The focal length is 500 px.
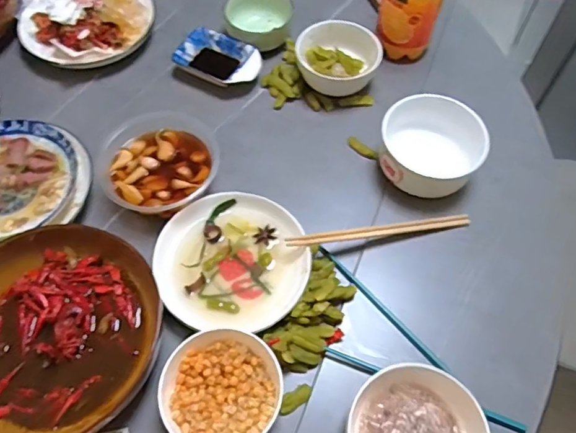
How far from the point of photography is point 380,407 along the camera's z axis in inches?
19.86

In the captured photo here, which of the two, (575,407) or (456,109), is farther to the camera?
(575,407)

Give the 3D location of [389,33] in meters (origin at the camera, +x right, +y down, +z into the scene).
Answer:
(0.151, -0.272, 0.737)

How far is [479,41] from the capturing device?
0.797 meters

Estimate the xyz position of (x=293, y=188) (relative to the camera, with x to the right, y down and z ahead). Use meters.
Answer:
(0.008, -0.037, 0.670)

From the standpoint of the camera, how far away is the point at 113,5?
74.7 centimetres

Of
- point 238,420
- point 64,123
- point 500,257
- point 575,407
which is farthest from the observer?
point 575,407

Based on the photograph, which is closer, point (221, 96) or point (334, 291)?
point (334, 291)

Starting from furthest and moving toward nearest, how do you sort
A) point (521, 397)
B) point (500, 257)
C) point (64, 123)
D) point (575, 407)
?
1. point (575, 407)
2. point (64, 123)
3. point (500, 257)
4. point (521, 397)

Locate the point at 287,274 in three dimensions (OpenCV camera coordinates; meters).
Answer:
(-0.001, 0.068, 0.580)

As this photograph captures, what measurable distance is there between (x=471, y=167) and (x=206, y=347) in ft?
1.240

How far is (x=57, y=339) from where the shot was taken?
20.38 inches

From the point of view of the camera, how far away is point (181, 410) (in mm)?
484

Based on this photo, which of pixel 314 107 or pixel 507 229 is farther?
pixel 314 107

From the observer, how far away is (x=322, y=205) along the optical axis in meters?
0.657

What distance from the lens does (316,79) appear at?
0.727m

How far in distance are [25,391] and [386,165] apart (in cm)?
47.9

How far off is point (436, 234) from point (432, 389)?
0.202 meters

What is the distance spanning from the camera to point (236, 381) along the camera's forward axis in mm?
513

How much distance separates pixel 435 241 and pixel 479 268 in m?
0.061

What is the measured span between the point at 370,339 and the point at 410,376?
2.63 inches

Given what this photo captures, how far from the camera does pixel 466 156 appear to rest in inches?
24.08

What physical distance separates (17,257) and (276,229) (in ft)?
0.977
